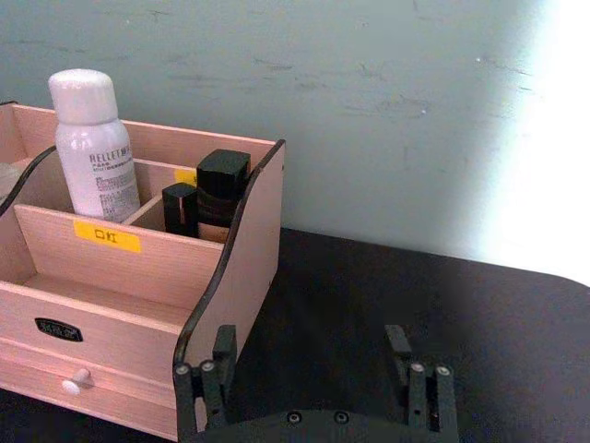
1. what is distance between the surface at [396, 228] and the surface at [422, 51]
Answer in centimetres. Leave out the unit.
19.1
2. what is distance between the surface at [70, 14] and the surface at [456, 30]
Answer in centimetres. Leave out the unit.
39.2
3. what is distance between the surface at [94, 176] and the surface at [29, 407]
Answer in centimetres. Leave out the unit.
15.7
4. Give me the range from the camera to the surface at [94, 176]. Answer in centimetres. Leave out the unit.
23.4
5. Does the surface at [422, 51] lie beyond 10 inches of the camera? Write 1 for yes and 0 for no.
1
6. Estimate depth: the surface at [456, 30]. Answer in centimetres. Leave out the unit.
32.0
